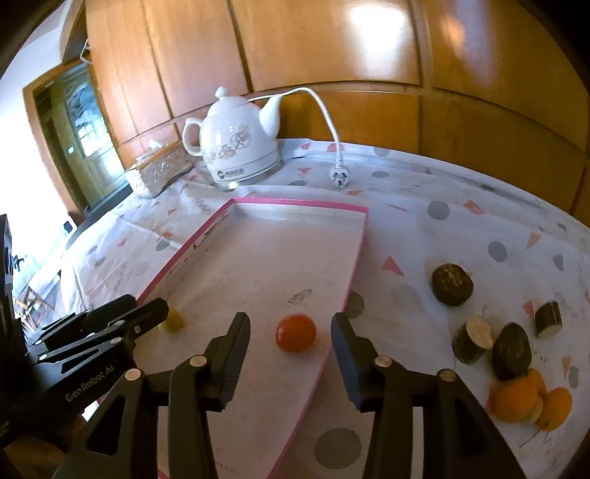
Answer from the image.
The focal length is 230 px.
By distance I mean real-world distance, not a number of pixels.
How long would a straight line from the spot at column 266, row 432 to the spot at column 414, row 248 be?
Answer: Approx. 22.4 cm
How long would a straight line from the spot at column 447, row 366 to the spot at column 332, row 76 be?
Answer: Approx. 47.1 cm
How long would a straight line from the spot at column 377, row 264 to the spot at column 288, row 406 be?
Answer: Approx. 15.5 cm
Which has the larger distance to the camera, the spot at column 447, row 366 or the spot at column 414, row 248?
Answer: The spot at column 414, row 248
How far is the spot at column 288, row 406 from me, looking through this camera?
Answer: Approx. 13.3 cm
Which of the spot at column 332, row 76 and the spot at column 377, row 264 is at the front, depth-wise?
Answer: The spot at column 377, row 264
